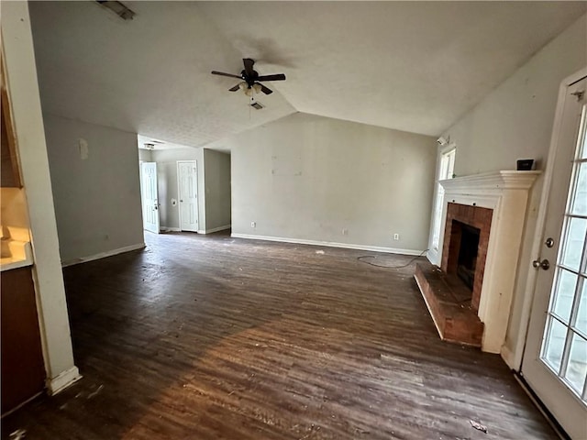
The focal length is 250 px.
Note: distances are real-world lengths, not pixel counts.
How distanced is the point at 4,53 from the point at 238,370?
95.5 inches

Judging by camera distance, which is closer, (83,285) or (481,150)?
(481,150)

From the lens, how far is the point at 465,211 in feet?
9.43

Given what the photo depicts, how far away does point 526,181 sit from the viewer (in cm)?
188

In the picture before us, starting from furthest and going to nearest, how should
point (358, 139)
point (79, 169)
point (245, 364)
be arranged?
point (358, 139) > point (79, 169) > point (245, 364)

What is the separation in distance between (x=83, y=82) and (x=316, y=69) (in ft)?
10.1

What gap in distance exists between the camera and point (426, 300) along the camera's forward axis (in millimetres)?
3078

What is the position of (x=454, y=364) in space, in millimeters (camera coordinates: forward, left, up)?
(2023, -1317, -1182)

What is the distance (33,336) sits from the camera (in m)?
1.57

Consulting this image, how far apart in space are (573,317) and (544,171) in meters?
0.97

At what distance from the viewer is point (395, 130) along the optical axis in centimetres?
527

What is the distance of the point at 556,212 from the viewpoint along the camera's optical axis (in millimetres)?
1646

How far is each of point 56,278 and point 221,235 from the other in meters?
5.54

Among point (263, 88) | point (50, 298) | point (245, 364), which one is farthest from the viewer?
point (263, 88)

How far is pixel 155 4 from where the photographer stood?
7.69ft

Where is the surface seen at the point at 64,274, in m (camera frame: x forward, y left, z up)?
(3.85, 3.56, -0.85)

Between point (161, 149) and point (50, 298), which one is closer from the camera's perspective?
point (50, 298)

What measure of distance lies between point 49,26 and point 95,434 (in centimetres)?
345

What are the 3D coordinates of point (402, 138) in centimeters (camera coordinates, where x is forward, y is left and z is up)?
(525, -231, 172)

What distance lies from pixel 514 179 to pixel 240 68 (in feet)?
12.0

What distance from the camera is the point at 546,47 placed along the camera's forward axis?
5.95 feet

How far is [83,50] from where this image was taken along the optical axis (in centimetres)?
275

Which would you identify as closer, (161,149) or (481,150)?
(481,150)
